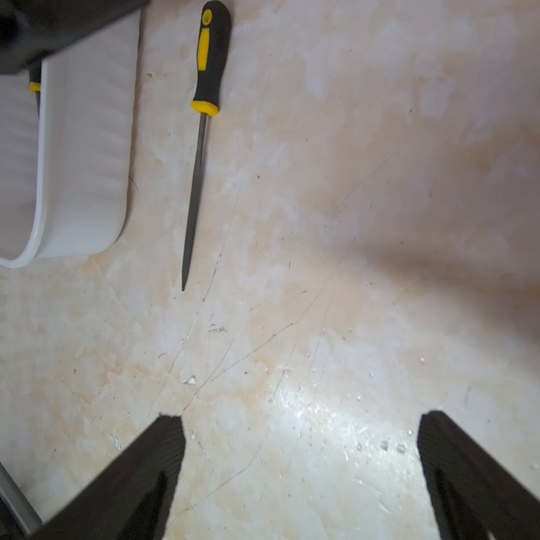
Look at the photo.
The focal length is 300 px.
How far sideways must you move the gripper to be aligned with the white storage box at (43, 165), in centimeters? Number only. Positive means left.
15.9
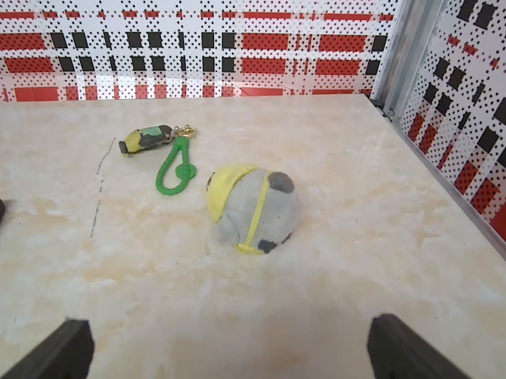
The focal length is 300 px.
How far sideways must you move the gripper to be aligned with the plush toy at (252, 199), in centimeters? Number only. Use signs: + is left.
-1.8
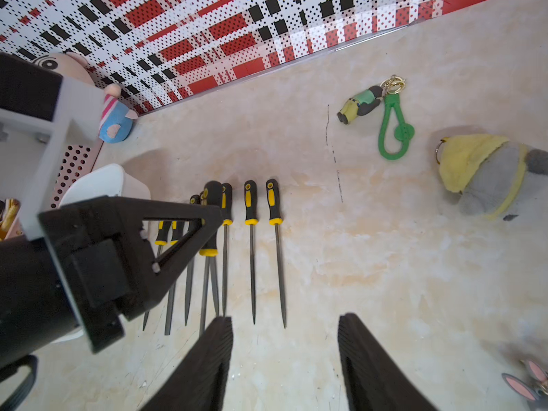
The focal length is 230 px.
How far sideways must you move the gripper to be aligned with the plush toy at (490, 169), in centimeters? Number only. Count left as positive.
-17.3
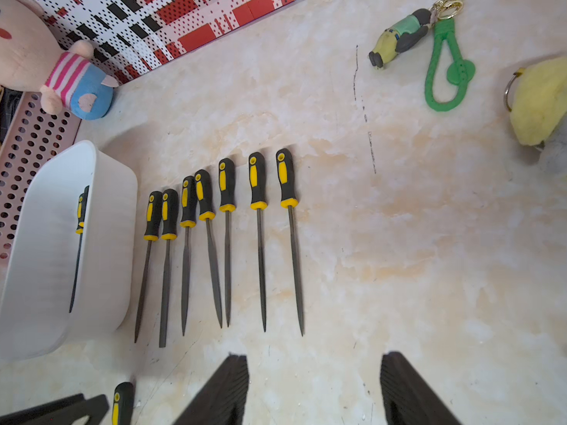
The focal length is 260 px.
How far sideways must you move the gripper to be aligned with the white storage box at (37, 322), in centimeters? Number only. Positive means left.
36.7
